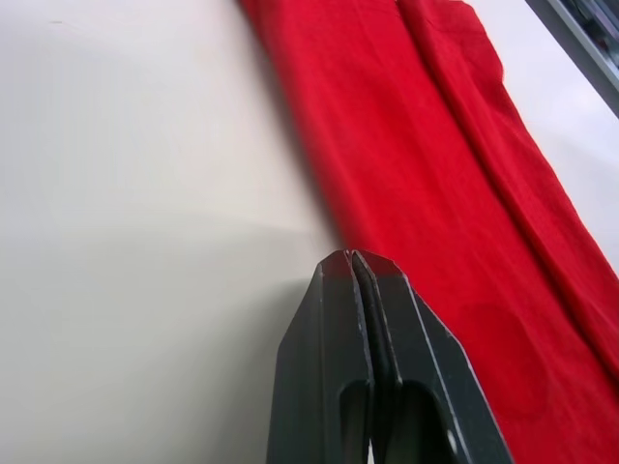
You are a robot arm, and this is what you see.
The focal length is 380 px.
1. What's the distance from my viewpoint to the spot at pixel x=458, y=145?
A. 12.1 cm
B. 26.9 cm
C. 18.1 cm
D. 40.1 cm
C.
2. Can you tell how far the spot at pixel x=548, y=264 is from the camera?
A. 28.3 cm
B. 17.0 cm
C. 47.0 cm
B.
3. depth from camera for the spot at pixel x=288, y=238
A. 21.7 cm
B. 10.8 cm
B.
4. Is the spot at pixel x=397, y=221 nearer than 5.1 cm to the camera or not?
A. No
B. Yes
A.
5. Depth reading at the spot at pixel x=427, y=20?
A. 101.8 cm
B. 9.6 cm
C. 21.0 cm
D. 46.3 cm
C.
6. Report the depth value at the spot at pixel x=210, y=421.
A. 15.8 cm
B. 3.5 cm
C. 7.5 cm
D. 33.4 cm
C.
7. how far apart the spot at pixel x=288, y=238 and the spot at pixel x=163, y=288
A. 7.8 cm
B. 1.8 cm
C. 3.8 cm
C.
